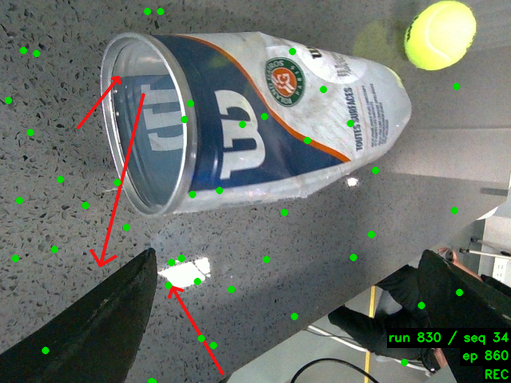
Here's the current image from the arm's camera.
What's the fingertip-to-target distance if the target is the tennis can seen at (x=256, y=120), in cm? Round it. Close to 6 centimeters.
